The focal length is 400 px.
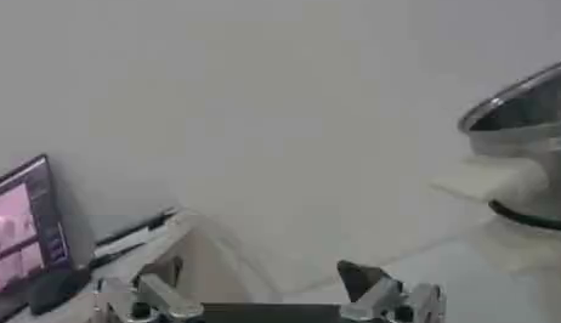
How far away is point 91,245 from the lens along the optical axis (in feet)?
2.641

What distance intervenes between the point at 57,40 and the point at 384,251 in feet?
2.457

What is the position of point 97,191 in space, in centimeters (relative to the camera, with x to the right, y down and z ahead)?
(-37.6, 6.1, 79.2)

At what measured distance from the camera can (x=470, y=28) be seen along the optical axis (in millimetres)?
630

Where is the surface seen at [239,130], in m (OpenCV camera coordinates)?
(-0.075, -0.055, 0.720)

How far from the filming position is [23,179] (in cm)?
81.4

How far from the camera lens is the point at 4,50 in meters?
0.811

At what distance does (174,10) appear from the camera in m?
0.722

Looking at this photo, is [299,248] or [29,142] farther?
[29,142]

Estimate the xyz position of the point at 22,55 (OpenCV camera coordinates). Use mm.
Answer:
(-546, -225, 803)

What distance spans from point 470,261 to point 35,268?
2.577 ft

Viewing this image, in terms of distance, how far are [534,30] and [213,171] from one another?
1.794 feet

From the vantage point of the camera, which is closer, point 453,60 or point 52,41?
point 453,60

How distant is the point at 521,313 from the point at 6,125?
3.188 ft

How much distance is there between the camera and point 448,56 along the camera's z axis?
641mm

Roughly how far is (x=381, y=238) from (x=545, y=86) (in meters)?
0.340

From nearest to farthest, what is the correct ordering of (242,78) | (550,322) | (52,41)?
(550,322)
(242,78)
(52,41)

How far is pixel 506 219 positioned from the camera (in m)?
0.335

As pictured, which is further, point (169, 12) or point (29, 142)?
point (29, 142)

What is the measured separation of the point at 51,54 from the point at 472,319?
85.9 cm

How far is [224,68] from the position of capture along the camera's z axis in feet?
2.344

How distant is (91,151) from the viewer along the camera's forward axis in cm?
78.9

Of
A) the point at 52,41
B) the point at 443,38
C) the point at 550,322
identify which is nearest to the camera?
the point at 550,322
